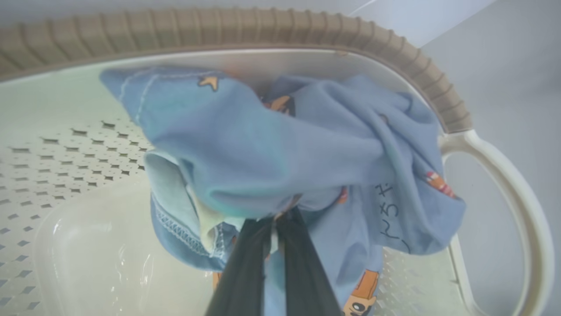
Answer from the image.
farther one between pixel [133, 192] and pixel [481, 257]	Pixel [481, 257]
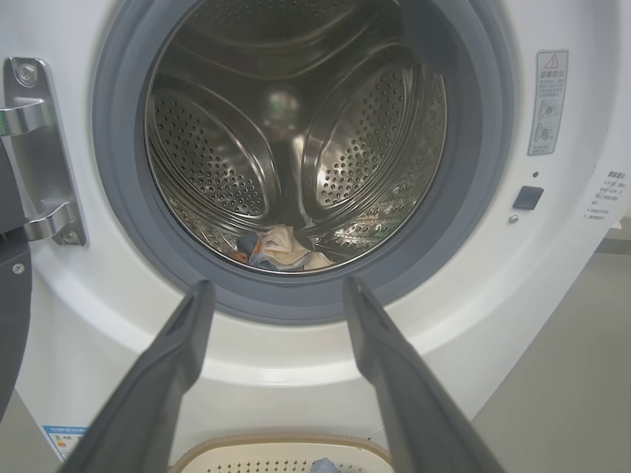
farther one between pixel [105, 190] and the steel drum located at [288, 144]	The steel drum located at [288, 144]
